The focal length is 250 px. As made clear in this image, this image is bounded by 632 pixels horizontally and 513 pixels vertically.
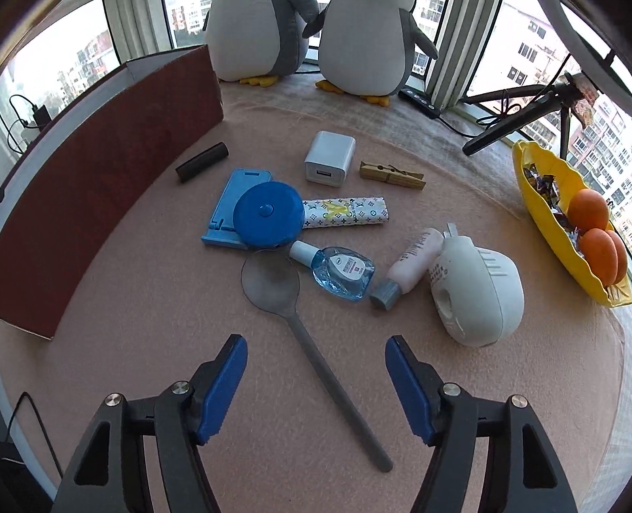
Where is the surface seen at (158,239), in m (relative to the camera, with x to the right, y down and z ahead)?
(-0.130, -0.016, 0.178)

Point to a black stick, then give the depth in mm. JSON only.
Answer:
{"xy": [201, 162], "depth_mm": 203}

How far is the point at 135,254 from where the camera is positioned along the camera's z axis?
0.561ft

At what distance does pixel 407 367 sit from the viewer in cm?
8.4

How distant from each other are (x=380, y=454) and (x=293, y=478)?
2.23 inches

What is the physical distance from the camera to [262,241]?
0.161m

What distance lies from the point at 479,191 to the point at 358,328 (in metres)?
0.201

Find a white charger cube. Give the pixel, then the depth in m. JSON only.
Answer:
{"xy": [329, 163], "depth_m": 0.190}

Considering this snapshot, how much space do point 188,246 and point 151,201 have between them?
0.075 meters

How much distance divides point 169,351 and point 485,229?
0.283 metres

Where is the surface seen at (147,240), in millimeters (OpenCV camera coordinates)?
(-142, -16, 177)

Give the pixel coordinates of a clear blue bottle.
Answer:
(338, 270)

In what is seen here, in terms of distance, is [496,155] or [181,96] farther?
[496,155]

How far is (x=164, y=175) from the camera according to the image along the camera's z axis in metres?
0.211

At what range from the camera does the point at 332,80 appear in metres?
0.280

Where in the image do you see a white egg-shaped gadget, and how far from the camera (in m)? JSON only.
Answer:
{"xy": [476, 292], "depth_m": 0.118}

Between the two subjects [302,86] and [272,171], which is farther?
[302,86]

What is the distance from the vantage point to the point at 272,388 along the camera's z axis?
134 mm

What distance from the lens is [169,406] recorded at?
0.058 metres

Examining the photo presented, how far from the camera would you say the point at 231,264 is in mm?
170

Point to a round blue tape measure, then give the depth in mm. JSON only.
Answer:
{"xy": [268, 215], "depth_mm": 164}

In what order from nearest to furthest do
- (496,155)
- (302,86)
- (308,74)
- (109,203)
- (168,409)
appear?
1. (168,409)
2. (109,203)
3. (496,155)
4. (302,86)
5. (308,74)

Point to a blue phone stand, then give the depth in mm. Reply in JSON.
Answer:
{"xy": [229, 211], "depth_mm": 186}
